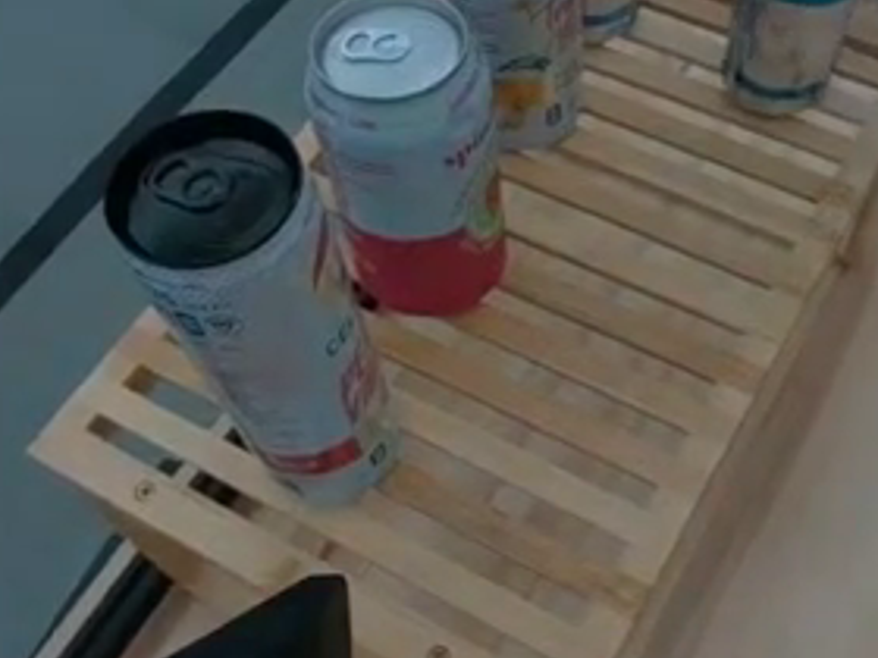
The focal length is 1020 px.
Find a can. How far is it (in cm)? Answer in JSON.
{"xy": [211, 208], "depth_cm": 27.3}
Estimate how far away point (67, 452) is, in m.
0.417
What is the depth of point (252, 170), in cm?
27.9
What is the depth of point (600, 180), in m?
0.474
